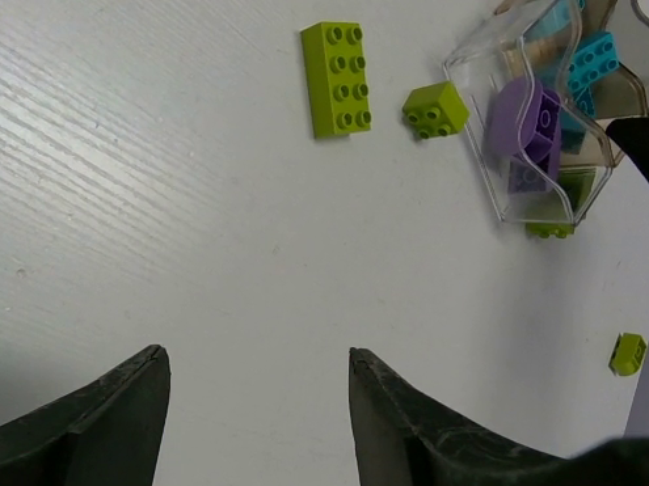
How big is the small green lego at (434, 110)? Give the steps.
Real span ≈ 3.9 cm
Endpoints: (406, 118), (463, 104)
Apparent span = √((463 - 406)² + (118 - 104)²) = 59 px
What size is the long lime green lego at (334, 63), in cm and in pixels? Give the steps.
Real span ≈ 6.1 cm
Endpoints: (330, 23), (341, 133)
Apparent span = √((341 - 330)² + (133 - 23)²) = 111 px
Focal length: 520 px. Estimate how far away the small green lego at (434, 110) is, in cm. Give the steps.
Depth = focal length · real span / apparent span = 520 · 3.9 / 59 = 34.4 cm
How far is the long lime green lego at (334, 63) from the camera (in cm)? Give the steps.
Depth = focal length · real span / apparent span = 520 · 6.1 / 111 = 28.6 cm
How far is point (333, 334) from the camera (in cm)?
35.2
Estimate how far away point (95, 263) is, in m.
0.252
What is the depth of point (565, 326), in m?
0.555
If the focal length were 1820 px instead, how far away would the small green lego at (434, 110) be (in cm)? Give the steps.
Depth = focal length · real span / apparent span = 1820 · 3.9 / 59 = 120.3 cm
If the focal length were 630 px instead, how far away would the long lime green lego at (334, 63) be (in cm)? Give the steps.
Depth = focal length · real span / apparent span = 630 · 6.1 / 111 = 34.6 cm
